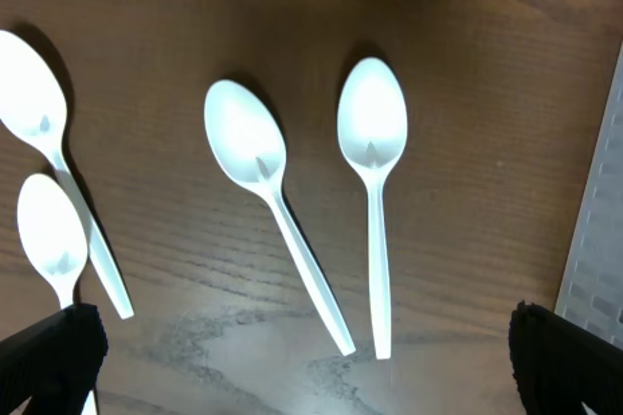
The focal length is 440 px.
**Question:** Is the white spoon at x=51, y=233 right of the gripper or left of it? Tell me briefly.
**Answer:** Left!

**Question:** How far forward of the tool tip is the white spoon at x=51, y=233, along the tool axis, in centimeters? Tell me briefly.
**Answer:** Something like 12.7 cm.

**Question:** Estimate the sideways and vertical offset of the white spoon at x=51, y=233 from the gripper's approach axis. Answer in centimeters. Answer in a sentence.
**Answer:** Shift 13.6 cm left and 6.1 cm down.

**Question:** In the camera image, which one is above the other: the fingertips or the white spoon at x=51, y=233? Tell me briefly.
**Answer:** The white spoon at x=51, y=233 appears above the fingertips in the camera image.

